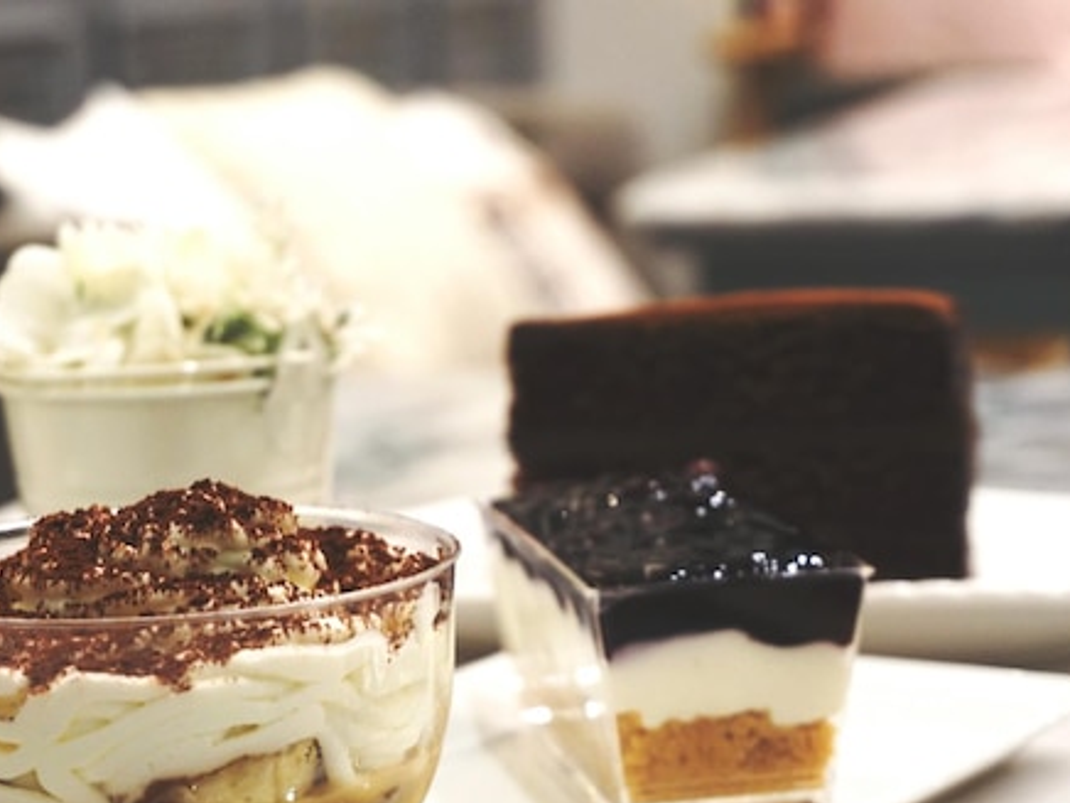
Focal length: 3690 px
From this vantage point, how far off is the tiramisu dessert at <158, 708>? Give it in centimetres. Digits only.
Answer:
62.2
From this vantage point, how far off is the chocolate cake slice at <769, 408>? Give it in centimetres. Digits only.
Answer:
88.2
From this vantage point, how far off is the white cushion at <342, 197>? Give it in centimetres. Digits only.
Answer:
190.9
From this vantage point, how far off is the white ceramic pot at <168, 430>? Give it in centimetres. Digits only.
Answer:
83.5
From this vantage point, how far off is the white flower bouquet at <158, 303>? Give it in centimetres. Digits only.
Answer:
83.5
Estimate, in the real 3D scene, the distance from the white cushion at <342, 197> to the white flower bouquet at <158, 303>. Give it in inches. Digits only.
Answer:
42.5
